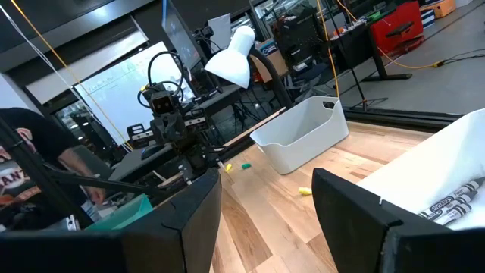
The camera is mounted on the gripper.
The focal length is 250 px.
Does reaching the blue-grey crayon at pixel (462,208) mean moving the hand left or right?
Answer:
Right
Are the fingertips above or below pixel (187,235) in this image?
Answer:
Above
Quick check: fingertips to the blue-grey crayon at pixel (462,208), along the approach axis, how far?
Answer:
11 cm
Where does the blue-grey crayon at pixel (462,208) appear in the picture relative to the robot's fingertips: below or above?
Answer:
Below
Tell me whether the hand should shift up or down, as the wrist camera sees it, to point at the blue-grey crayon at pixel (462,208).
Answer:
Down
